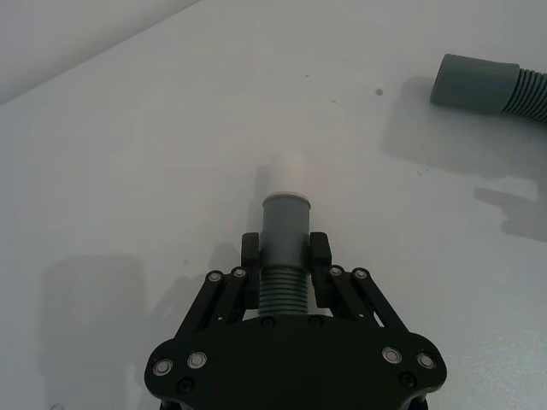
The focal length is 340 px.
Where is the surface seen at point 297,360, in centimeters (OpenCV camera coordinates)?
(0.7, 4.3, 9.4)

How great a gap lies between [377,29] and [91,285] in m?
0.24

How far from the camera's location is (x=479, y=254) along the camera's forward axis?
16.7 cm

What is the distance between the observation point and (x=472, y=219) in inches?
6.89

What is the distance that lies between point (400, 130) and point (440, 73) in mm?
39

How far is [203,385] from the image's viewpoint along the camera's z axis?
8.7 cm

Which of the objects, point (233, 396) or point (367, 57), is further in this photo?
point (367, 57)

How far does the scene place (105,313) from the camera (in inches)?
6.22

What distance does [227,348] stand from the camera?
0.10 meters

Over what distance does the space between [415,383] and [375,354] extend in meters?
0.01

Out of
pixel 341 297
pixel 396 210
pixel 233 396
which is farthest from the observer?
pixel 396 210

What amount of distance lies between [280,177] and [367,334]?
0.09 metres

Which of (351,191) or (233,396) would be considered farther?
(351,191)

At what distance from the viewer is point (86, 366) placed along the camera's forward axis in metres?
0.15

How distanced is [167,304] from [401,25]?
0.786 feet

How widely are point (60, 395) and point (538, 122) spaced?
11.29 inches

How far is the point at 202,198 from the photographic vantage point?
0.606 ft

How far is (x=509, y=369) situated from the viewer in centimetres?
14.6

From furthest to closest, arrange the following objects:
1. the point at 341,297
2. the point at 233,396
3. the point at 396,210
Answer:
the point at 396,210, the point at 341,297, the point at 233,396

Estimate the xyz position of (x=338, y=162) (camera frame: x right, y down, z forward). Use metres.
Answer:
(0.037, -0.025, 0.189)

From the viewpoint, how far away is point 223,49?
9.27 inches

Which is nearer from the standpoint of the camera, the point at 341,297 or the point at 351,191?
the point at 341,297

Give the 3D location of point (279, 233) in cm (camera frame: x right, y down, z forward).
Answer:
(0.3, 1.2, 15.3)
